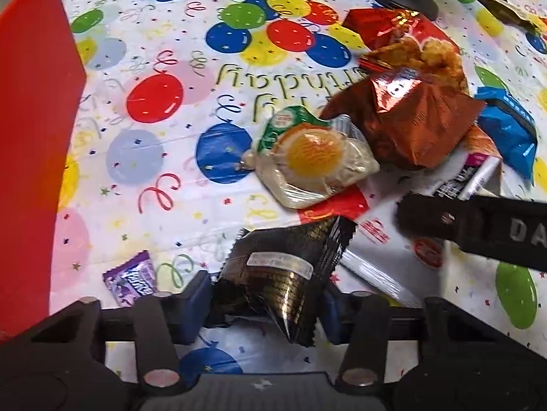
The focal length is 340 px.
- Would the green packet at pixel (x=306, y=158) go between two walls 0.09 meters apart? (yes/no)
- Yes
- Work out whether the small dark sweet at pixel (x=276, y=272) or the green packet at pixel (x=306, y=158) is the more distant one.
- The green packet
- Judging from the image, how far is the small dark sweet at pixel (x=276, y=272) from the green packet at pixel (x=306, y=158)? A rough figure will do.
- 3 inches
